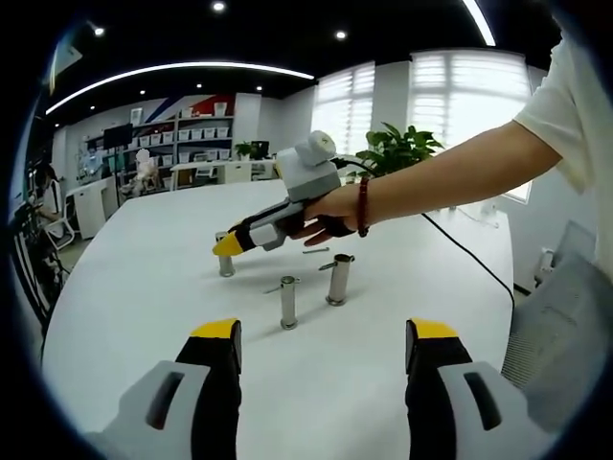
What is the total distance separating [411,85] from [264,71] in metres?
3.46

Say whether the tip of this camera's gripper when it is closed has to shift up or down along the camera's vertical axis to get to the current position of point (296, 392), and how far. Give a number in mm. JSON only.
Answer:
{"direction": "down", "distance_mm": 75}

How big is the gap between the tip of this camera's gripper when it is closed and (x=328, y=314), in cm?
11.9

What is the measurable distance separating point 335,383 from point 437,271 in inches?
11.32

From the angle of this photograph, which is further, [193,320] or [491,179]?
[193,320]

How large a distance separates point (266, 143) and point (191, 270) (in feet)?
12.15

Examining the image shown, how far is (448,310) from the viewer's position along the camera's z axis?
0.766 ft

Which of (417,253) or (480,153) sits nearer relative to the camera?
(480,153)

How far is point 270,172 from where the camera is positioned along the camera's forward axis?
4326 mm

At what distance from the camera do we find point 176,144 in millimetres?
3518

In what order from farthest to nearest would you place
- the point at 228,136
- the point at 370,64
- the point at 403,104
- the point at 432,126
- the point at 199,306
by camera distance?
the point at 228,136
the point at 370,64
the point at 403,104
the point at 432,126
the point at 199,306

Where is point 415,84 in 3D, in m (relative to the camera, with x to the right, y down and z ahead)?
(1.312, -2.077, 2.032)

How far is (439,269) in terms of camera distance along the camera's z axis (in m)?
0.34

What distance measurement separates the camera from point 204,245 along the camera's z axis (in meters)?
0.35

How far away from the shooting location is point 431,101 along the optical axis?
1.94 metres

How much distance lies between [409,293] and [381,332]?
3.71 inches

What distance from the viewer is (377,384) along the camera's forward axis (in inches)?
5.57

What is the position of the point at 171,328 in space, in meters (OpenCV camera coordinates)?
(-0.168, 0.106, 0.165)

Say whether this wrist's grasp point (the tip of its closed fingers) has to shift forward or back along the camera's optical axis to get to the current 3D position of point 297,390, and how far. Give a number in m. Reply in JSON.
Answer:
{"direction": "forward", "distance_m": 0.019}

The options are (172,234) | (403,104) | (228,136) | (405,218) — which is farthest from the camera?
(228,136)

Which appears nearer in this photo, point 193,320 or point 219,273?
point 193,320

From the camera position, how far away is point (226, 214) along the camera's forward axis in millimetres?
528

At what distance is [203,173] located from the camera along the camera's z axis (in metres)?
3.84

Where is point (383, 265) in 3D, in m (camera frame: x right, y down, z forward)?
(0.110, 0.056, 0.343)

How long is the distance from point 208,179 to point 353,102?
3.40m

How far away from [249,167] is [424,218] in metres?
2.72

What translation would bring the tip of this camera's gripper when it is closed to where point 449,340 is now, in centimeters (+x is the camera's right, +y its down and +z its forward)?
(5.8, -0.7, -4.2)
